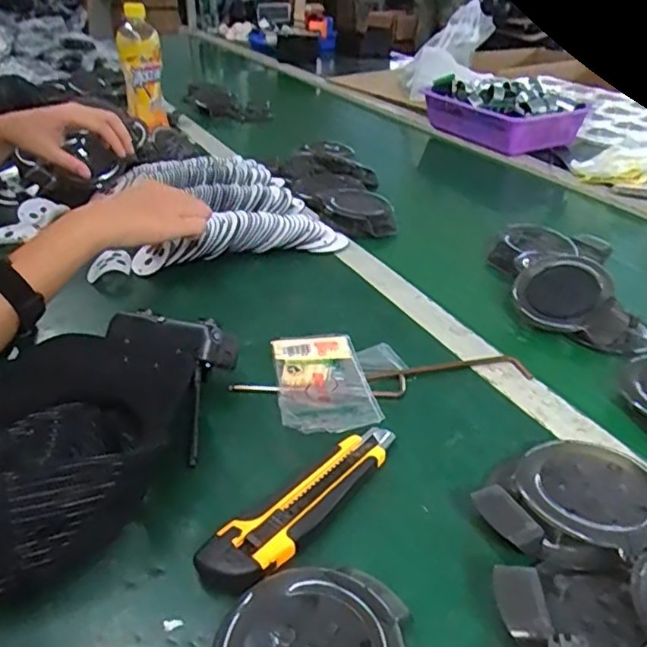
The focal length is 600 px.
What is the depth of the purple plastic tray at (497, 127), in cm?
108.6
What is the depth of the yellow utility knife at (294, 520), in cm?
37.6
